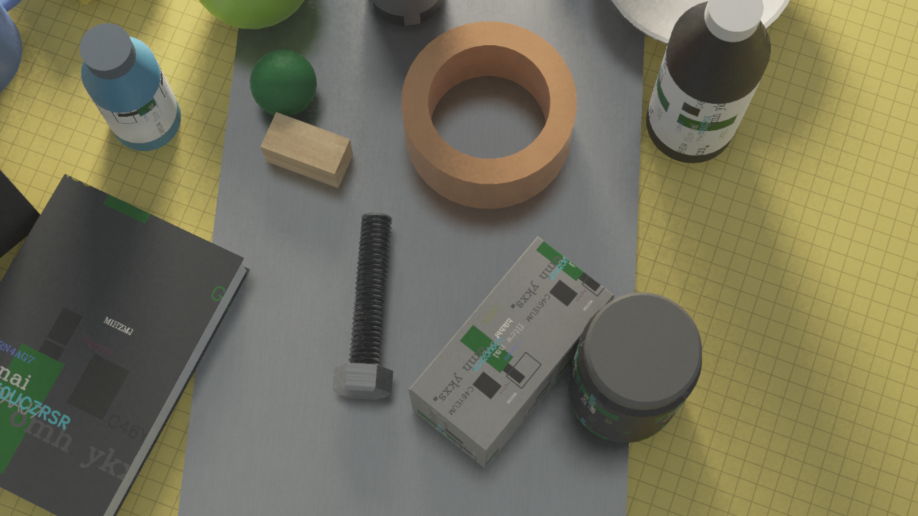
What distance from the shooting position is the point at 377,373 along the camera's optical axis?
0.868 metres

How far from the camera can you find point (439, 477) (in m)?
0.880

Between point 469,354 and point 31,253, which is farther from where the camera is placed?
point 31,253

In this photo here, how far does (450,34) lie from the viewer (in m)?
0.910

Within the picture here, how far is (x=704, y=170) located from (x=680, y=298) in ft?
0.288

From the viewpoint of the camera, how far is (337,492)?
87.8 cm

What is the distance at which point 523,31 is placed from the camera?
910 mm

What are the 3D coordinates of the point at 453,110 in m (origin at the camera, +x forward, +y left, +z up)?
(0.947, 0.004, 0.096)

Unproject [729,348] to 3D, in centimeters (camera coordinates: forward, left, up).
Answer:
(90.3, -16.9, -5.6)

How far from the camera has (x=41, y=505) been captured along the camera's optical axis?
850 millimetres

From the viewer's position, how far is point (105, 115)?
893mm

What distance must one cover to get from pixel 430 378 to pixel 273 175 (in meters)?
0.191

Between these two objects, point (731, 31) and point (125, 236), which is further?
point (125, 236)

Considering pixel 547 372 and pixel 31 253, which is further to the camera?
pixel 31 253

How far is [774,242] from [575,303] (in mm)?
158

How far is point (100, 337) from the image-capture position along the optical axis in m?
0.879

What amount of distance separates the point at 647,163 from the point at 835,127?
4.96 inches

